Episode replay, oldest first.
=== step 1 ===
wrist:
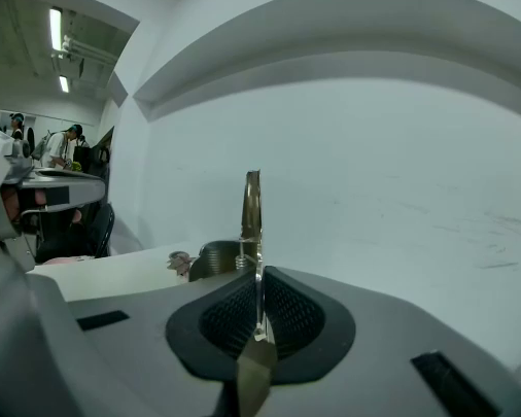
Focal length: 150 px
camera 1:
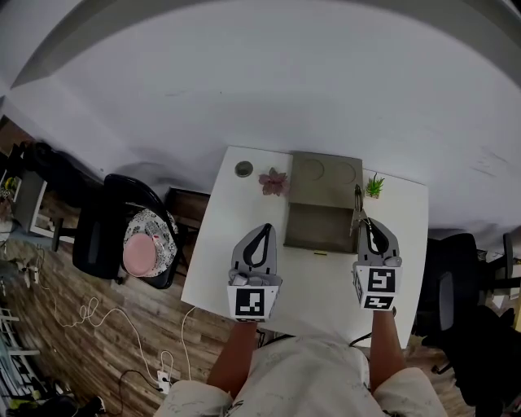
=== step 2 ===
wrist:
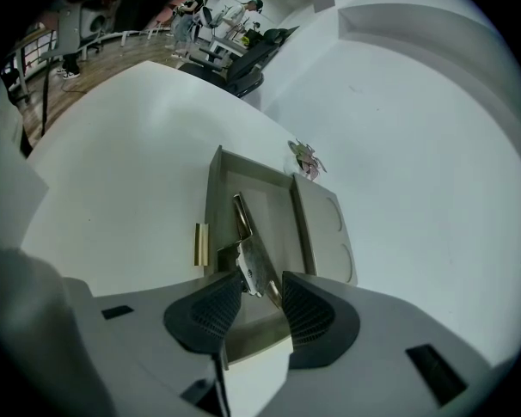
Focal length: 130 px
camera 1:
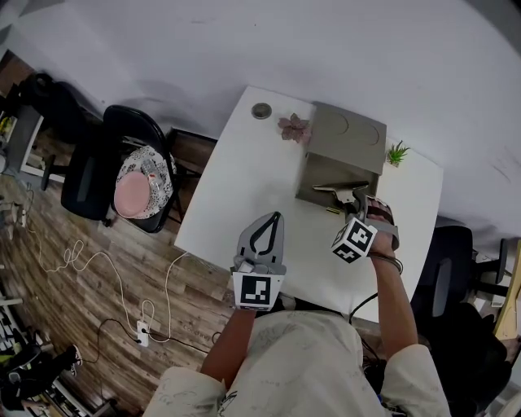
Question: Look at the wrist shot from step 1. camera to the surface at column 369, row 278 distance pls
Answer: 0.289 m.

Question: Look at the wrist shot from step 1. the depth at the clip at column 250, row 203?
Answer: 0.130 m.

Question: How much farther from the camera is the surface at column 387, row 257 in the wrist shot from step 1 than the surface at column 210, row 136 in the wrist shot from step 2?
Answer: 0.062 m.

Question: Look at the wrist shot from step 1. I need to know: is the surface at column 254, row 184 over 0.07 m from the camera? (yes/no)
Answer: Yes.

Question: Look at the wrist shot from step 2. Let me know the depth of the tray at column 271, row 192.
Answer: 0.236 m.

